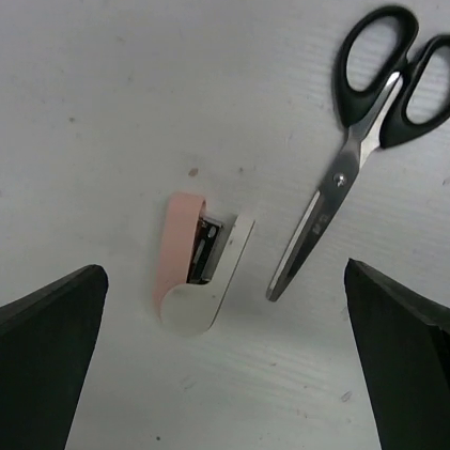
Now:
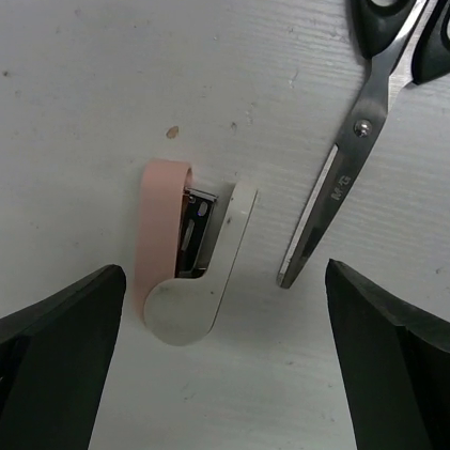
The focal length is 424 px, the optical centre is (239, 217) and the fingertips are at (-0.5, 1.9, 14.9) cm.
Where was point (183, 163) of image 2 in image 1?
[199, 196]
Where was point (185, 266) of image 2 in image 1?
[195, 274]
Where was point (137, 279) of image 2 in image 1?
[157, 283]
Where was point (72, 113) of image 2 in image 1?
[118, 153]
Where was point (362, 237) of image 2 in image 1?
[336, 265]
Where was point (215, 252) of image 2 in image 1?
[218, 266]
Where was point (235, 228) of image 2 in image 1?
[235, 248]
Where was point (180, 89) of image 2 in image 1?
[201, 140]
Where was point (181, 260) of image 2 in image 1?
[192, 270]
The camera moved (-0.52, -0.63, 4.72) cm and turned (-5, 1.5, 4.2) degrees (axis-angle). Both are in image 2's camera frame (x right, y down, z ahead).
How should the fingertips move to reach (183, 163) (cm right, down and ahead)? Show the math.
Same point in image 1: (199, 196)
Lens distortion: small
With the camera's turn undone = (199, 196) rotated by (5, -1.5, -4.2) degrees = (185, 162)
Shift in x = 185 - 183 = 2 px, too small to triangulate
Depth ≈ 15.7 cm
Right of the camera = (x - centre x) * depth / focal length = (183 - 239) * 15.7 / 424 = -2.1 cm
Down from the camera = (y - centre y) * depth / focal length = (163 - 217) * 15.7 / 424 = -2.0 cm
From the fingertips = (right, down, depth) - fingertips = (-2.1, -2.0, 15.7) - (-0.5, 1.9, 14.9) = (-1.6, -3.9, 0.8) cm
Between the fingers? no
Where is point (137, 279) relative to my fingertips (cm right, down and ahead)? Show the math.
Same point in image 1: (157, 283)
Lens distortion: small
With the camera's turn undone = (157, 283) rotated by (5, -1.5, -4.2) degrees = (150, 252)
Shift in y = 252 - 279 = -27 px
Pixels from centre = 252 - 217 = 35 px
Depth = (focal length * move down - pixels from centre * move ahead) / shift = (424 * (-0.63) - 35 * 4.72) / (-27) = (-267.12 - 165.2) / (-27) = -432.32 / (-27) = 16.0 cm
Right of the camera = (x - centre x) * depth / focal length = (137 - 239) * 16.0 / 424 = -3.8 cm
Down from the camera = (y - centre y) * depth / focal length = (279 - 217) * 16.0 / 424 = 2.3 cm
From the fingertips = (right, down, depth) - fingertips = (-3.8, 2.3, 16.0) - (-0.5, 1.9, 14.9) = (-3.3, 0.4, 1.1) cm
Between the fingers? maybe
